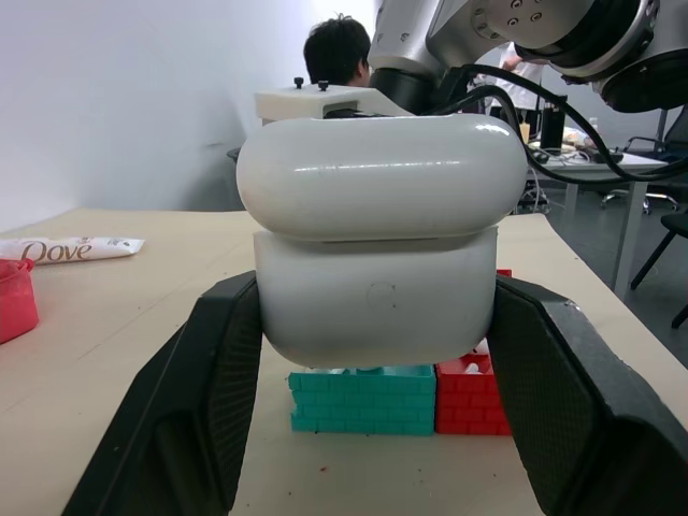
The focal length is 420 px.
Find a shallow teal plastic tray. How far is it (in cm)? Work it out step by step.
Position in the image: (385, 400)
Endpoints: (295, 400), (434, 400)
Size in the image = 434 − 295 = 139 px
Real size ≈ 7.4 cm
Distance from the camera = focal length × real size / size in the image = 420 × 7.4 / 139 = 22.4 cm
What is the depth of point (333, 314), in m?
0.084
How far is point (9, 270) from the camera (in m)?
0.341
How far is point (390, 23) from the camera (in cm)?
24.8
